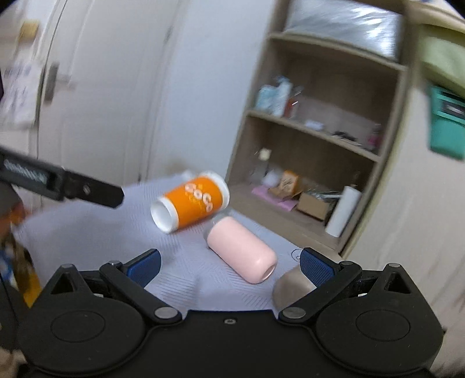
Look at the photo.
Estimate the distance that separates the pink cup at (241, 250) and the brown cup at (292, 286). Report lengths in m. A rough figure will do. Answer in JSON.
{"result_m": 0.09}
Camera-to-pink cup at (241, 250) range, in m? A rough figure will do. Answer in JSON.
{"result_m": 0.29}
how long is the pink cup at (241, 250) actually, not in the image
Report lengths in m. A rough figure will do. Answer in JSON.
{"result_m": 0.11}
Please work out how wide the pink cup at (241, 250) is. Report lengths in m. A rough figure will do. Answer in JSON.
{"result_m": 0.06}
